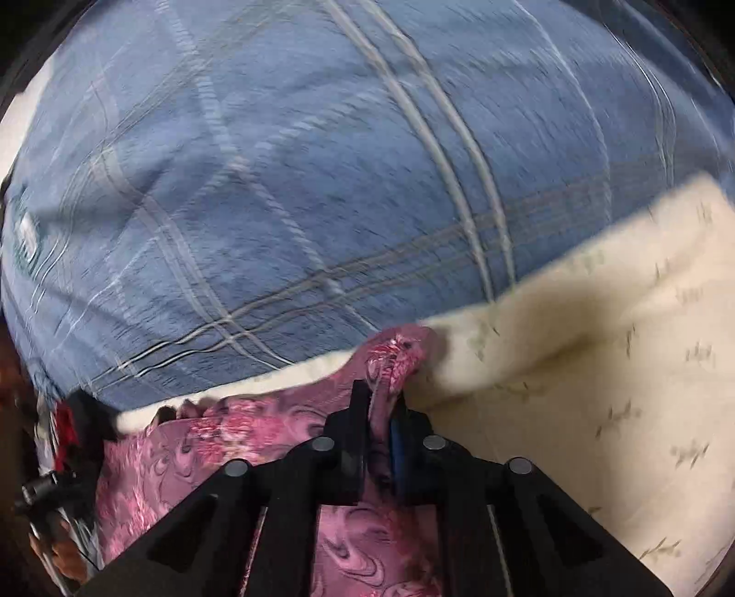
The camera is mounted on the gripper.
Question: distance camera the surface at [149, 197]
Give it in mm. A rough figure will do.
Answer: 117mm

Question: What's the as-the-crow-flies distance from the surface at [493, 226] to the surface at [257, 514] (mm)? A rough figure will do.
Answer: 148mm

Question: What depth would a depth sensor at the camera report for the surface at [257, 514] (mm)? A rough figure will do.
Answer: 61mm

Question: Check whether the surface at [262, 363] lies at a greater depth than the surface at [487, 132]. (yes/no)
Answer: yes

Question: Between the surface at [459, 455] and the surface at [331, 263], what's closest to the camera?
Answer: the surface at [459, 455]

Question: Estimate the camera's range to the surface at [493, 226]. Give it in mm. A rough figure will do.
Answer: 123mm

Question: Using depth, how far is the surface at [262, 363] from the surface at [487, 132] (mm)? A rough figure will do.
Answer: 191mm

